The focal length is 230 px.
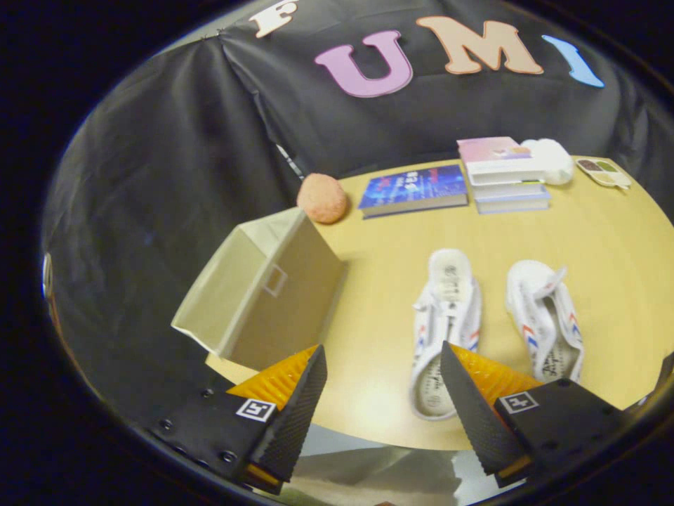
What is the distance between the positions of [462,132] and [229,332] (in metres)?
0.83

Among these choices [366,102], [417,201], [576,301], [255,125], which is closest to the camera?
[576,301]

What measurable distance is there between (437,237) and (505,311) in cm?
20.8

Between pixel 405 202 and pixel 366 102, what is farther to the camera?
pixel 366 102

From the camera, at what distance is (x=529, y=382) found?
0.197ft

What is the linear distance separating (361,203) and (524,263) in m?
0.40

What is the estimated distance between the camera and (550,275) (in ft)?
0.64

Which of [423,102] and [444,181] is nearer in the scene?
[444,181]

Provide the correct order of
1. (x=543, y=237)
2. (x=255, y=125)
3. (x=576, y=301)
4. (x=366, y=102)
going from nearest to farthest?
1. (x=576, y=301)
2. (x=543, y=237)
3. (x=366, y=102)
4. (x=255, y=125)

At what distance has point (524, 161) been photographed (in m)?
0.32

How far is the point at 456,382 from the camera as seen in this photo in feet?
0.29

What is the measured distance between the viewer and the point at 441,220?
43.0 centimetres

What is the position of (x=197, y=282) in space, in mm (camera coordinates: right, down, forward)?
(-271, 58, 381)

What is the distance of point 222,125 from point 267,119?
19.8 centimetres

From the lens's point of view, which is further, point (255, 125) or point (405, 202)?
point (255, 125)

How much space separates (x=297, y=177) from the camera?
98.1cm

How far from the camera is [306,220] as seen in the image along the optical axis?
0.35 m

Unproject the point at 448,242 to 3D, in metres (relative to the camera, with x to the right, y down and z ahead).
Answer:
(0.200, -0.023, 0.379)

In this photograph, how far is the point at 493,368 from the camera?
82mm

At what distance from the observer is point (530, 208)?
336 millimetres

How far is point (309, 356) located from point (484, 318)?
24.8cm

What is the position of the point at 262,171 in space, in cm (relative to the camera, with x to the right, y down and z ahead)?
(-31.1, -37.2, 84.5)

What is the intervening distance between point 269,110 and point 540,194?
969 millimetres
